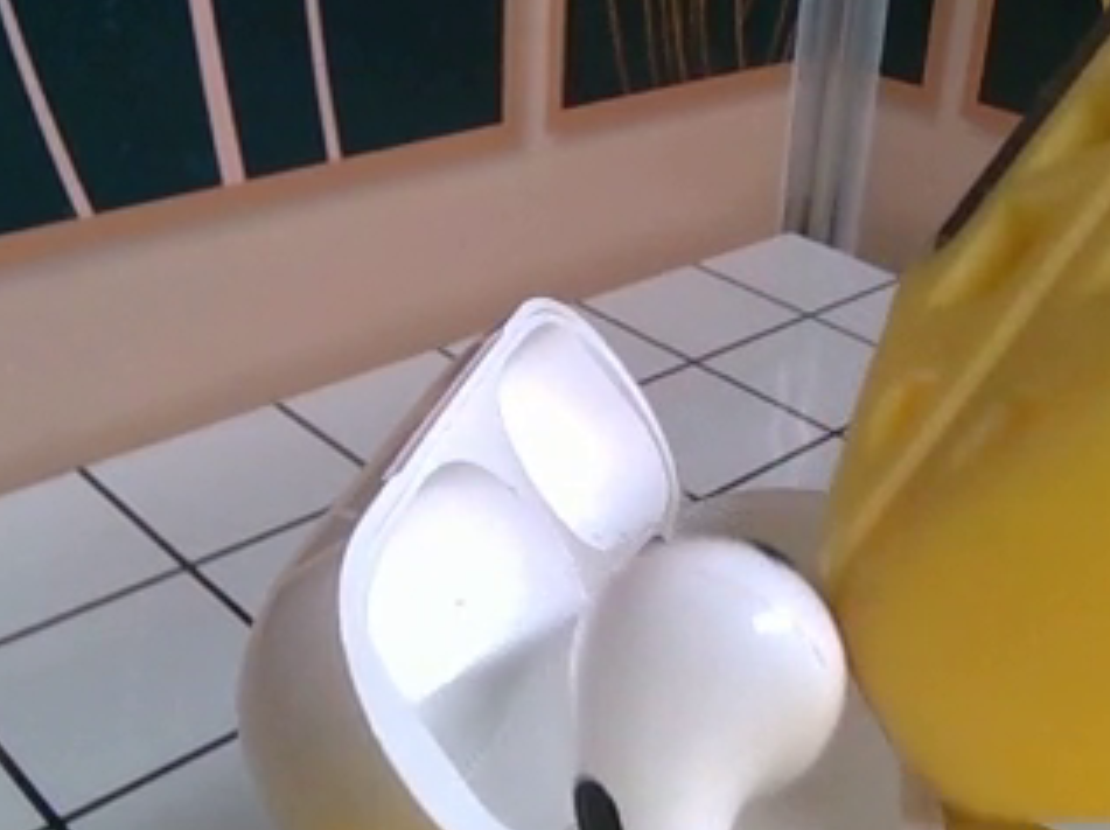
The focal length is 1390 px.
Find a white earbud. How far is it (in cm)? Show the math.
Position in the image: (712, 674)
Endpoints: (579, 751), (821, 751)
Apparent size = 821 - 579 = 242 px
True size: about 1.3 cm
Depth = focal length * true size / apparent size = 1390 * 1.3 / 242 = 7.5 cm
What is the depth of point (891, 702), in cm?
7.5
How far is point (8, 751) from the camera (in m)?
0.465
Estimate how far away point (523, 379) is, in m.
0.103
